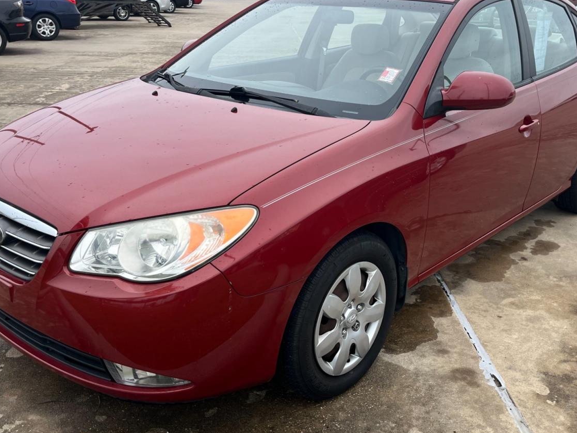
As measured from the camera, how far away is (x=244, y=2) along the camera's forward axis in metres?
42.2

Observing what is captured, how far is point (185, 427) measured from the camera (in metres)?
2.51

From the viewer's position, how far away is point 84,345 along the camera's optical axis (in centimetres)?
215

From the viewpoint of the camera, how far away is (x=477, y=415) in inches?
101

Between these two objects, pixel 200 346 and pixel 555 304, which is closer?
pixel 200 346

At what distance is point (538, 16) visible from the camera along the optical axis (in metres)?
3.81

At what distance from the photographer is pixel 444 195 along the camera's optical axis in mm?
2910

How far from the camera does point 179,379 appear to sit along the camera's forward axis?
219 centimetres

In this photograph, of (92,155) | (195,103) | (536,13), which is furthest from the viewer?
(536,13)

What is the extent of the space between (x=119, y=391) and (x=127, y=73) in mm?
9080

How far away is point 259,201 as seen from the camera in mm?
2170

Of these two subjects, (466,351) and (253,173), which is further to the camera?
(466,351)

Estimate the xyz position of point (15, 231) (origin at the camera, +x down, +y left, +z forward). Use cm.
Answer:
(5, 93, 230)

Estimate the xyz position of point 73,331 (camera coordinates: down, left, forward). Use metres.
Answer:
(0.36, 0.68, 2.15)

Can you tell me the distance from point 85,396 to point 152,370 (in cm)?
69

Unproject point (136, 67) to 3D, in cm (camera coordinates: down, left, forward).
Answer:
(-255, 260, 1128)

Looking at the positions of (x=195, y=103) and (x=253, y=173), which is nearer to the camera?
(x=253, y=173)

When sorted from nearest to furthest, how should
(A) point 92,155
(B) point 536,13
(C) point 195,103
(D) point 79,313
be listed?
(D) point 79,313, (A) point 92,155, (C) point 195,103, (B) point 536,13

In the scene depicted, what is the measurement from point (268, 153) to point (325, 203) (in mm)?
295

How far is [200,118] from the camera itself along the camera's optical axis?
2764mm

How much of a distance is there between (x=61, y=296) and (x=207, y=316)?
18.4 inches

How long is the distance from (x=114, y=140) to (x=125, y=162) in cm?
24

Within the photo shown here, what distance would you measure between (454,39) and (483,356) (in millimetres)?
1470
